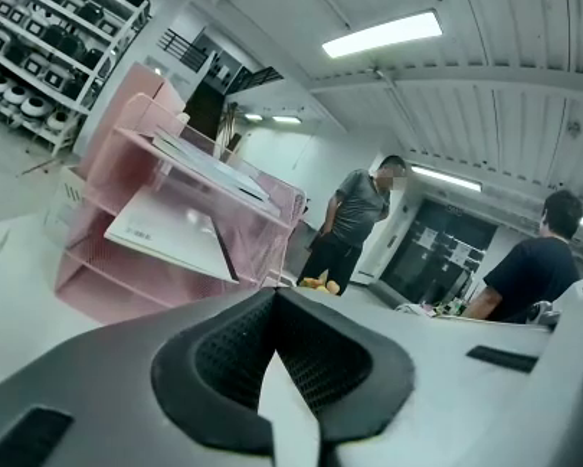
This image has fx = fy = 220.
Input: I'd like to know how much farther the surface at x=245, y=116 is than the organizer located at x=98, y=283 from where the camera is. [metres] Number only.
Output: 4.67
Input: I'd like to know how much farther the surface at x=413, y=238 is than the surface at x=465, y=153 from where the camera is. [metres] Number only.
Output: 1.98
Input: I'd like to know how much farther the surface at x=434, y=229 is than the surface at x=351, y=46 from where the camera is. [metres] Number only.
Output: 2.95
Input: I'd like to know how much farther the surface at x=452, y=227 is than the surface at x=138, y=23 from where the camera is. [metres] Number only.
Output: 2.77
Input: How much is the distance from the organizer located at x=98, y=283 to the surface at x=245, y=116 in metres? Number only.
Output: 5.67
Input: In three-dimensional space, how far apart are the surface at x=434, y=229 and the surface at x=465, y=153 in metres? Number only.
Output: 2.06
